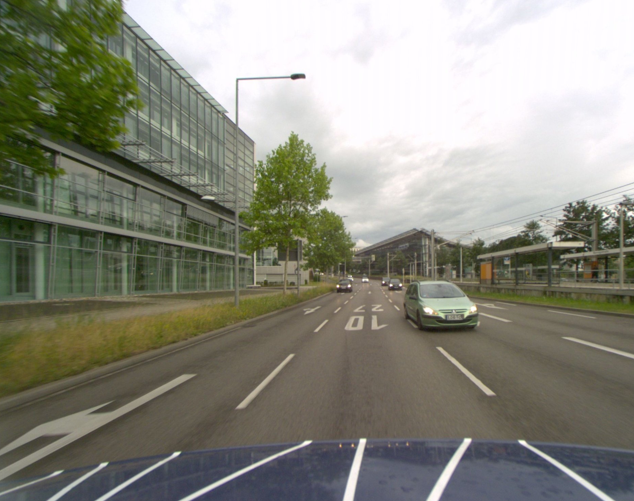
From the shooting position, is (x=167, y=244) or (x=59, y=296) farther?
(x=167, y=244)

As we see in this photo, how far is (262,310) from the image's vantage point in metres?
15.5

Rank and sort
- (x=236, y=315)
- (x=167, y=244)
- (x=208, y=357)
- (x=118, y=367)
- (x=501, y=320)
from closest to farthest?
1. (x=118, y=367)
2. (x=208, y=357)
3. (x=501, y=320)
4. (x=236, y=315)
5. (x=167, y=244)

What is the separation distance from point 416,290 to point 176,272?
22.7m

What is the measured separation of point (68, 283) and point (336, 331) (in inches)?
1079

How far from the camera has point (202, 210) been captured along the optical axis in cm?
3063

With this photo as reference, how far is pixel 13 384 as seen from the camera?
5.28m

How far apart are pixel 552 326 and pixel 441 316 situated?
3689 mm

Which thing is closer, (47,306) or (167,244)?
(47,306)

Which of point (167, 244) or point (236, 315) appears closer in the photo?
point (236, 315)

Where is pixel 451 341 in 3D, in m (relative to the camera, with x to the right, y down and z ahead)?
(3.62, 2.42, 7.63)

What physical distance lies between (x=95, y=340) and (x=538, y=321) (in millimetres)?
13360

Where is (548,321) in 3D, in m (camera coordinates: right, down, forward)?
(8.48, 2.55, 9.95)

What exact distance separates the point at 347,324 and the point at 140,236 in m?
17.7

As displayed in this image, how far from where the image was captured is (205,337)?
983 cm

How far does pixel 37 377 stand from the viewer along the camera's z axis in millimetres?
5668

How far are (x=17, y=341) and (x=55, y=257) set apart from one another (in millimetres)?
14173

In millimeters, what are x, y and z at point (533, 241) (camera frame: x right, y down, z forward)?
(39571, -1795, 51391)

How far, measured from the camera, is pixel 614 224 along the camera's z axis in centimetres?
3587

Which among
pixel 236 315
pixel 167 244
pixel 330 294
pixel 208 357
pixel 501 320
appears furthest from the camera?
pixel 330 294

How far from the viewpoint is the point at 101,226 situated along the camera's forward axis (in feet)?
67.0

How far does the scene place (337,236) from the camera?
44226 millimetres

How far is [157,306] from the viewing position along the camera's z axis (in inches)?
663
